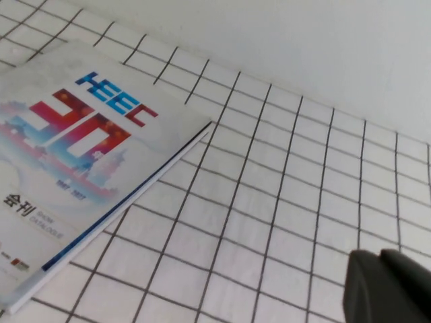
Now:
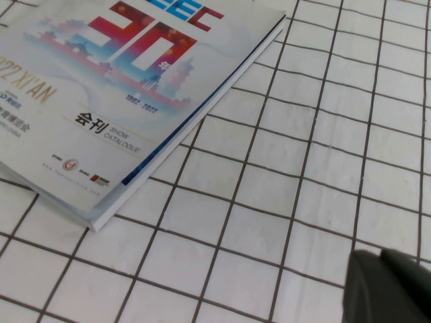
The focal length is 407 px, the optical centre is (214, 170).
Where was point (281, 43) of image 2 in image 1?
[206, 144]
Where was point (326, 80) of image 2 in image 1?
[240, 182]
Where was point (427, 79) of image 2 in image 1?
[322, 189]
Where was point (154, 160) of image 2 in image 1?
[76, 246]
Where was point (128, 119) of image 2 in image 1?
[56, 204]
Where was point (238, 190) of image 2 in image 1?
[153, 280]
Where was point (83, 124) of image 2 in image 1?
[10, 205]
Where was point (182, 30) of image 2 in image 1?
[118, 123]
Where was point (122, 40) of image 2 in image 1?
[60, 127]
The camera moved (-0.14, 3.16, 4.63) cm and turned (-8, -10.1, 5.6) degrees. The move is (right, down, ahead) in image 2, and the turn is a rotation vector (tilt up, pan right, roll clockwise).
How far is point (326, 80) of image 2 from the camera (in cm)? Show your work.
In image 1: (240, 182)
Lens distortion: small
Corrected for the turn = (240, 182) rotated by (8, 10.1, -5.6) degrees = (312, 118)
Disparity in y = 118 − 80 = 38 px
Pixels from centre = 118 − 170 = -52 px
Depth = (focal length × move down − pixels from centre × move ahead) ÷ disparity = (407 × 3.16 − (-52) × 4.63) ÷ 38 = (1286.12 − (-240.76)) ÷ 38 = 1526.88 ÷ 38 = 40.2 cm
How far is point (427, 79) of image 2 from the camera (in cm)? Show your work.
In image 1: (322, 189)
Lens distortion: small
Corrected for the turn = (322, 189) rotated by (8, 10.1, -5.6) degrees = (403, 116)
Disparity in y = 116 − 79 = 37 px
Pixels from centre = 116 − 170 = -54 px
Depth = (focal length × move down − pixels from centre × move ahead) ÷ disparity = (407 × 3.16 − (-54) × 4.63) ÷ 37 = (1286.12 − (-250.02)) ÷ 37 = 1536.14 ÷ 37 = 41.5 cm
